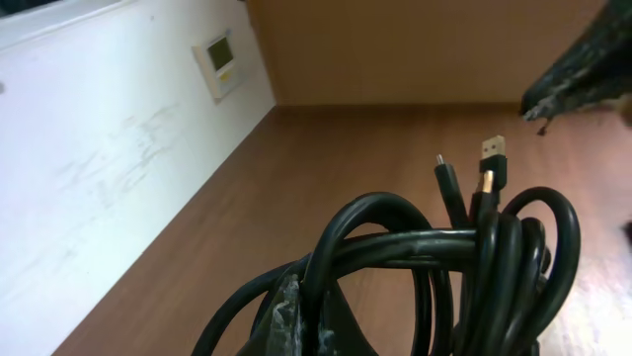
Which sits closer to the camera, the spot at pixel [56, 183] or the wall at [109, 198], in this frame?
Closer: the spot at pixel [56, 183]
